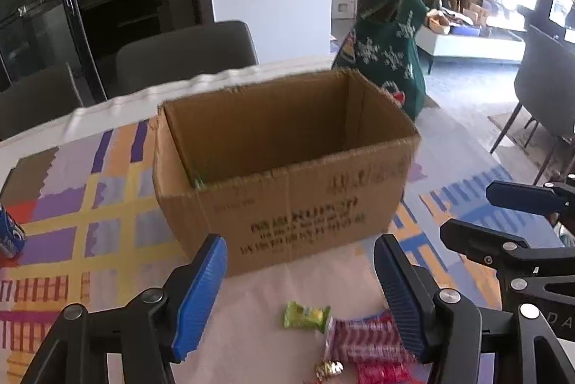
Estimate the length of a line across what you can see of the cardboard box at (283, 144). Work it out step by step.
Physical size: about 19.8 cm
Opposite edges: (271, 81), (305, 255)
Size in pixels = sqrt((305 - 271)^2 + (255 - 81)^2) = 177 px
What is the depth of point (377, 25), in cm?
38.9
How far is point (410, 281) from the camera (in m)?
0.082
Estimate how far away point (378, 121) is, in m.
0.313
